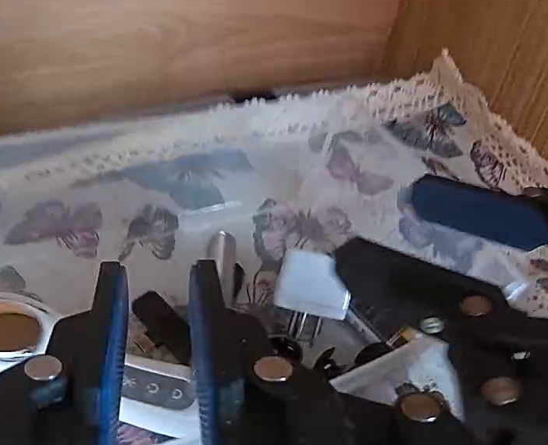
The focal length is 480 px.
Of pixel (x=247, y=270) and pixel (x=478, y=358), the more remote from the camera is pixel (x=247, y=270).
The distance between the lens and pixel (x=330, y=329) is 25.0 cm.
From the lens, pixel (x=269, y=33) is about 41.0 cm away.
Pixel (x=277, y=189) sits 32.9 cm from the camera.
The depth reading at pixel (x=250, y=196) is 31.7 cm.
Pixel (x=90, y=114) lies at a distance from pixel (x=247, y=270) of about 20.0 cm.
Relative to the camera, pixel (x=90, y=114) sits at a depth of 36.5 cm.
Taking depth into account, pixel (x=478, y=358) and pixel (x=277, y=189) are 23.8 cm apart.
